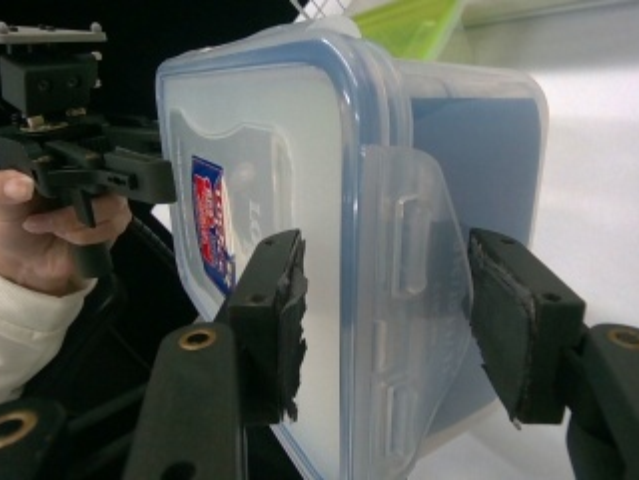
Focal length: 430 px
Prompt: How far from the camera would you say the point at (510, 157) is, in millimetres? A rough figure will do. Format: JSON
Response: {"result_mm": 115}

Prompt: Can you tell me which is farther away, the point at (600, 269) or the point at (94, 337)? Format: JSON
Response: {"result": "point at (94, 337)"}

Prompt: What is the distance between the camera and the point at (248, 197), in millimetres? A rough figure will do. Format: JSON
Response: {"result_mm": 182}

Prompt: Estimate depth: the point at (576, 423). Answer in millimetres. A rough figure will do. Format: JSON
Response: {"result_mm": 67}

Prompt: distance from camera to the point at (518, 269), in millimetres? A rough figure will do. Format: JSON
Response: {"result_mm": 81}

